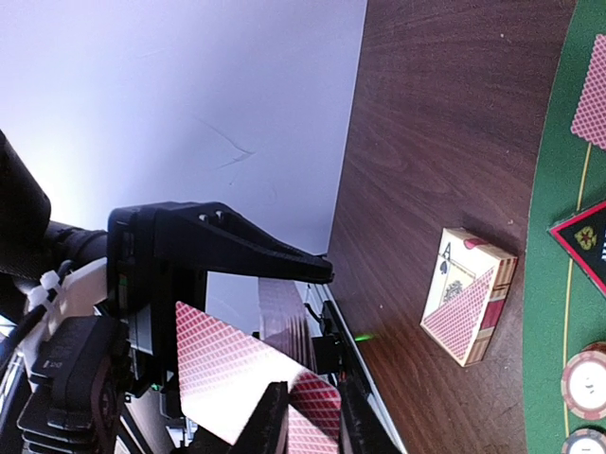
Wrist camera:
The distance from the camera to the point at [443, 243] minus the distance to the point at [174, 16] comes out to -14.3cm.
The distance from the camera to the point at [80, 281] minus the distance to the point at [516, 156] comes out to -7.9cm.
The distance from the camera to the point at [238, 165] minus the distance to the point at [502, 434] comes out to 35.0cm.
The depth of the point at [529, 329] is 16.9cm.
